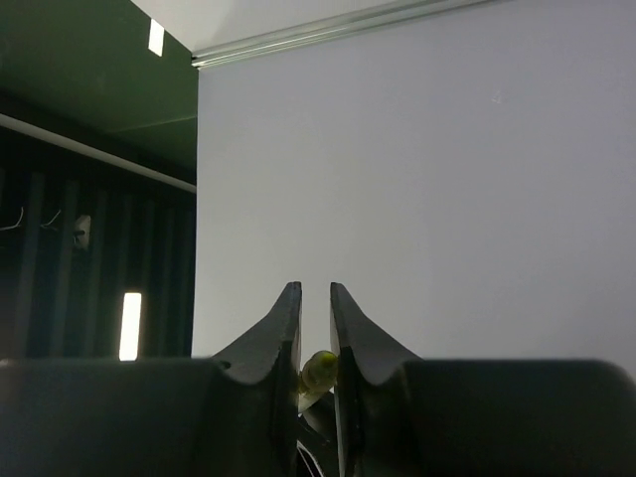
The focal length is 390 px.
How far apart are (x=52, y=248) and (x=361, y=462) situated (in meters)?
2.475

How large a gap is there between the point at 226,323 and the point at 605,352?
0.698m

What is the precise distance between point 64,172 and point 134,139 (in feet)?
1.454

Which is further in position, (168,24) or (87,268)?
(87,268)

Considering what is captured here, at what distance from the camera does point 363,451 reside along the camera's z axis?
0.067 m

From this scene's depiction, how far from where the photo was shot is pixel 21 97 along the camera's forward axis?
201.2cm

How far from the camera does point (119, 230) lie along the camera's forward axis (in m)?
2.357

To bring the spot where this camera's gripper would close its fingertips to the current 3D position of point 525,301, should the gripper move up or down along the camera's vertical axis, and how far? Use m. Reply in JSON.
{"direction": "down", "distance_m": 0.077}

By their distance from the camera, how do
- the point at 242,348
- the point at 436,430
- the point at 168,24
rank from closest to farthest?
1. the point at 436,430
2. the point at 242,348
3. the point at 168,24

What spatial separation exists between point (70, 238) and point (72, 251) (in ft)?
0.239

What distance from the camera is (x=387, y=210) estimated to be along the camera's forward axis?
73.9 centimetres

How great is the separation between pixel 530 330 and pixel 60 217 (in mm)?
2335

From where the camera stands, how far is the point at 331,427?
0.620 feet

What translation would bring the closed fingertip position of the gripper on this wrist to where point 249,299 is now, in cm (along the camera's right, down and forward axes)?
(-15.3, 10.3, 69.0)

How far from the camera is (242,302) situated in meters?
0.845

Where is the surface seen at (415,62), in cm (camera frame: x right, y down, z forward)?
(18.1, -34.8, 74.5)

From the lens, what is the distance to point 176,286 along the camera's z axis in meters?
2.541

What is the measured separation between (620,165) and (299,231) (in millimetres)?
561

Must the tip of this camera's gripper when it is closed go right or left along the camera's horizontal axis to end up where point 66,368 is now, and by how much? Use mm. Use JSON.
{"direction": "left", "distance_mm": 21}

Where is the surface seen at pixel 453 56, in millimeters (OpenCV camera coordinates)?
(245, -347, 717)

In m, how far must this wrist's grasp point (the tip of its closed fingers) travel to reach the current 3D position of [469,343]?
0.588

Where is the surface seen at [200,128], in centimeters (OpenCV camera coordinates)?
(-29.7, -27.8, 94.5)

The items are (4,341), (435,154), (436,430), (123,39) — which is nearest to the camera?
(436,430)

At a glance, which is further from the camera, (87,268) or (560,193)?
(87,268)

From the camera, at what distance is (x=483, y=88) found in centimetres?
69.0

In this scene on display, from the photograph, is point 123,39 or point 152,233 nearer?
point 123,39

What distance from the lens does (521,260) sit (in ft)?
2.098
